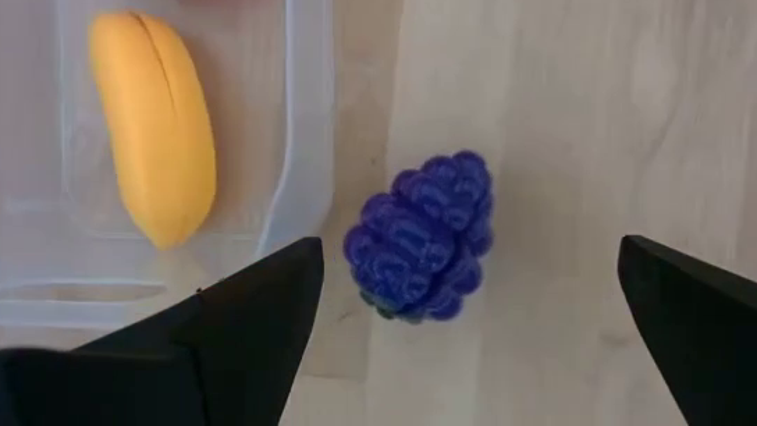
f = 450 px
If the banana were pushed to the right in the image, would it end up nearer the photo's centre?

yes

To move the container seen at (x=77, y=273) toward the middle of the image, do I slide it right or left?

right

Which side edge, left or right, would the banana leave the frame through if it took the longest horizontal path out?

right

